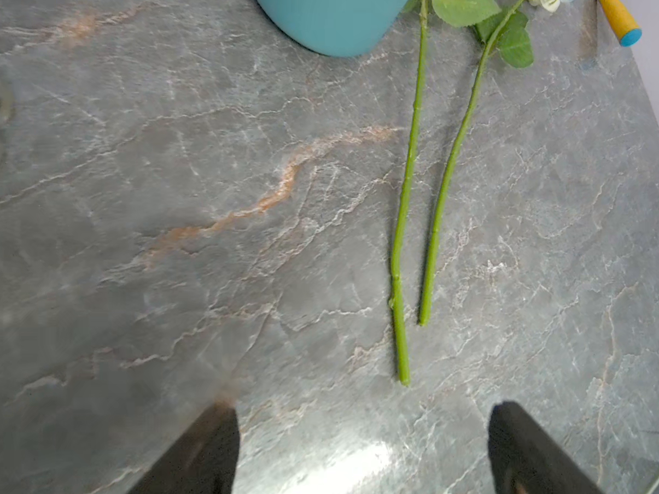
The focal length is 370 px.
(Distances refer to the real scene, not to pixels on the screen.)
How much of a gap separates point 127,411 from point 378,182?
0.167m

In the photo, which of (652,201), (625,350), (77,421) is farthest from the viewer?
(652,201)

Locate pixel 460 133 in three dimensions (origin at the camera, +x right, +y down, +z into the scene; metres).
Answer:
(0.101, -0.082, 0.269)

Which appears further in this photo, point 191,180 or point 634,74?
point 634,74

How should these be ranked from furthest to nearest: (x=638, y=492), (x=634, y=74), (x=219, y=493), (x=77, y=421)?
(x=634, y=74) → (x=638, y=492) → (x=77, y=421) → (x=219, y=493)

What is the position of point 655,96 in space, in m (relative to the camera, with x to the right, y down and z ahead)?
(0.493, -0.212, 0.502)

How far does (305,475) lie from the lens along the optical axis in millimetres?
183

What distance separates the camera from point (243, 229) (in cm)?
18.9

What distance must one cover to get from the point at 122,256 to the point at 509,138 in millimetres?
301

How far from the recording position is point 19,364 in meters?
0.145

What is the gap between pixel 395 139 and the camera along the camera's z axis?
246 millimetres

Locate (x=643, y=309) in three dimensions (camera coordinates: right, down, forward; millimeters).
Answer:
(323, 59, 360)

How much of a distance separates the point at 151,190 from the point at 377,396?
15.1 cm

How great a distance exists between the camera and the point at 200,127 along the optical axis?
0.188m

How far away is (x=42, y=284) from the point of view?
0.495 ft

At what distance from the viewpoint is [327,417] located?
19.2 centimetres

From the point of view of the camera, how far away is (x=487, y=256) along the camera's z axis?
0.267m

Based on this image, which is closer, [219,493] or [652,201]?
[219,493]

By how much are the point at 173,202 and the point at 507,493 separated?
0.162 m

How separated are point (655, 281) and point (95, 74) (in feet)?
1.730

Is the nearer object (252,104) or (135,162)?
(135,162)

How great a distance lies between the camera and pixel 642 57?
1.667 ft

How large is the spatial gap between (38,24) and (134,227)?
0.304ft
